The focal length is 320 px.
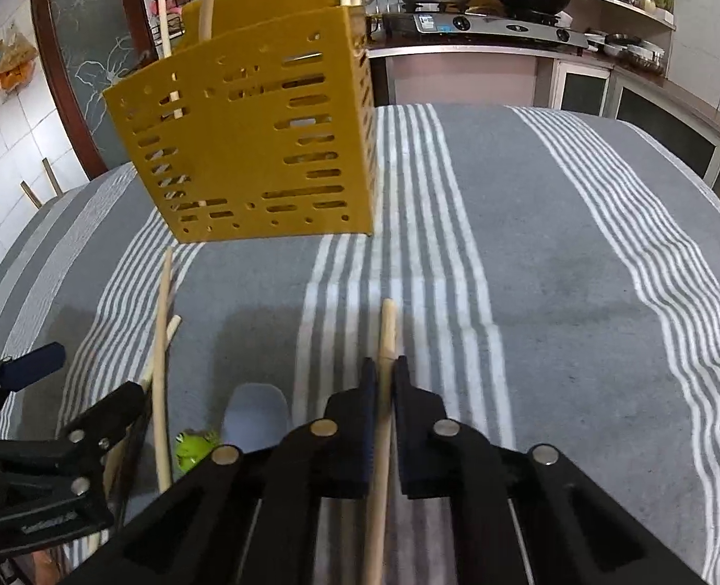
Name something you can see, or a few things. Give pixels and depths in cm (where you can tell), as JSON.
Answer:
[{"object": "yellow slotted utensil holder", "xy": [256, 142], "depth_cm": 14.8}, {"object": "grey striped tablecloth", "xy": [590, 251], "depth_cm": 15.0}, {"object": "dark door", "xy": [83, 58]}, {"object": "green frog handle", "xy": [197, 448], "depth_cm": 10.7}, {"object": "wooden stick", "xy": [385, 335], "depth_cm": 13.1}]

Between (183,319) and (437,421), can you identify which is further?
(183,319)

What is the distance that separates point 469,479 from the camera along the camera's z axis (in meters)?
0.058

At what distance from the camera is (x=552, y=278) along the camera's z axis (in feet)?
0.473

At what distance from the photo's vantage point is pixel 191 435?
11.2 centimetres

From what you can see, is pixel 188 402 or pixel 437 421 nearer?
pixel 437 421

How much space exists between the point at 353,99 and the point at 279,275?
10.0cm

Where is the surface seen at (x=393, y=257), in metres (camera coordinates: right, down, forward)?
(0.018, -0.019, 0.169)

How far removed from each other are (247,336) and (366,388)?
0.252ft

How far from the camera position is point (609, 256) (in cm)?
14.5

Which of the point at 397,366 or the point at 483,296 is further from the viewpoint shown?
the point at 483,296

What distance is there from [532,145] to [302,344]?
245mm

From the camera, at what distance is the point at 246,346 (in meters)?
0.146

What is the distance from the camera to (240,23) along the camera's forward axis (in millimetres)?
145

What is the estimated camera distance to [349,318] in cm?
14.7

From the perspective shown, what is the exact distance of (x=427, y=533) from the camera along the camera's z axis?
0.087m

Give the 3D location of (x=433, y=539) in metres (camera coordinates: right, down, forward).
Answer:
(0.023, 0.087, 0.086)

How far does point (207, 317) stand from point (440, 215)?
0.482 ft
